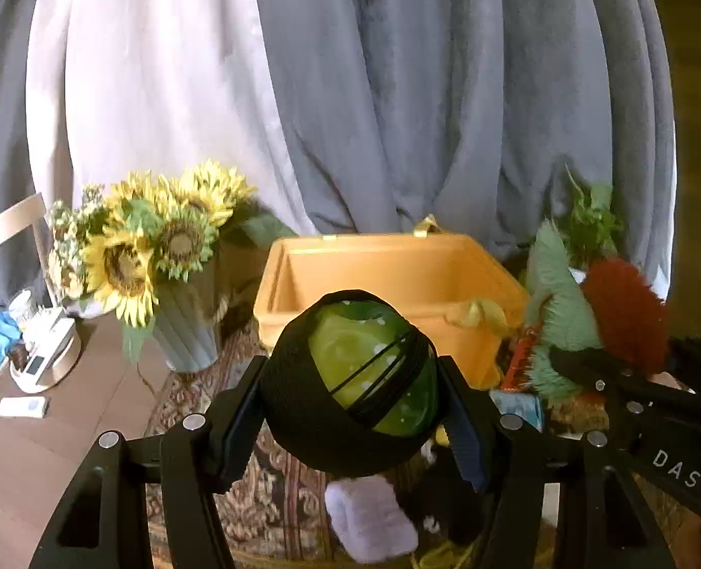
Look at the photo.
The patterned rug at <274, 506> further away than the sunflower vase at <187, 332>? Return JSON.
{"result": false}
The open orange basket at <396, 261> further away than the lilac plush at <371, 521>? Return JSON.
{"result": true}
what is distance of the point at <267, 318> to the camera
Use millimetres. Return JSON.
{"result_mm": 280}
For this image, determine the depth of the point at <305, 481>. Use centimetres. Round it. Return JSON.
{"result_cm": 27}
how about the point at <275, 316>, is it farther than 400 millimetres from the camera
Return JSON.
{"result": false}
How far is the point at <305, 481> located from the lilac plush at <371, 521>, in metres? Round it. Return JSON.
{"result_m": 0.10}
